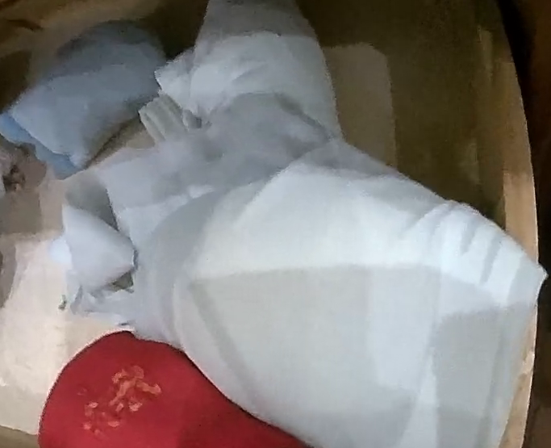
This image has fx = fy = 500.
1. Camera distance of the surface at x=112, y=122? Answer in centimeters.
23.7
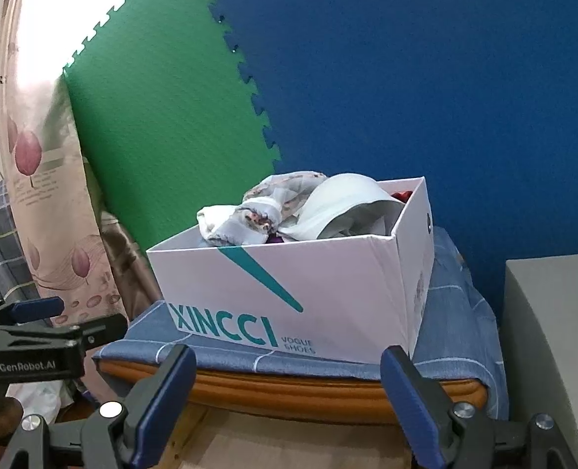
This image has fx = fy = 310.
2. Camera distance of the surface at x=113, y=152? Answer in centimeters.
76.7
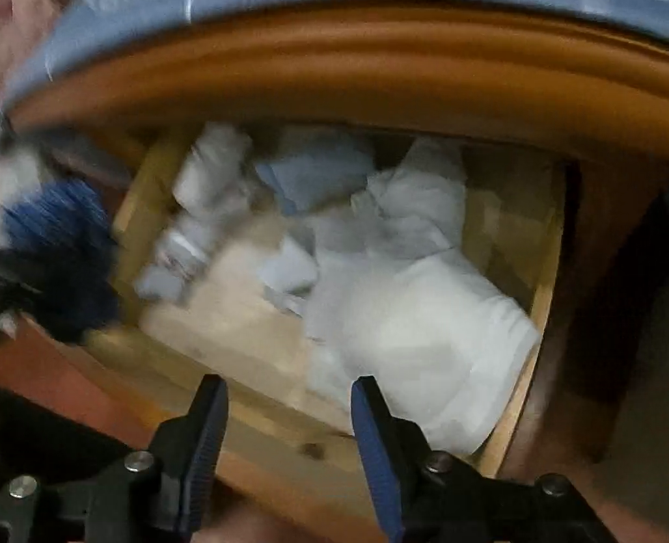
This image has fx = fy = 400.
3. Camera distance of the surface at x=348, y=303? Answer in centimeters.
24.9
